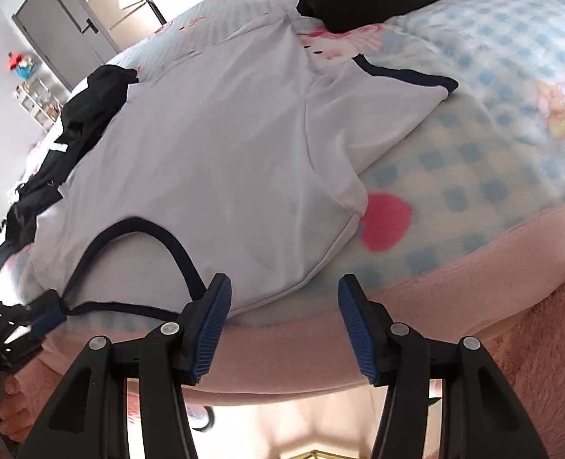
* **est. distance the checked blanket @ column 470, row 175 to the spot at column 325, row 125 (meters):** 0.11
* **est. distance the spot at column 459, row 145 to the spot at column 413, row 215 (meters):** 0.06
* **est. distance the spot at column 383, row 362 to the spot at column 337, row 88 (meters):** 0.21
* **est. distance the spot at column 405, row 135 to the spot at column 173, row 45 (meters):** 0.76
* **the spot at column 413, row 215 depth (from camera) (meters):** 0.13
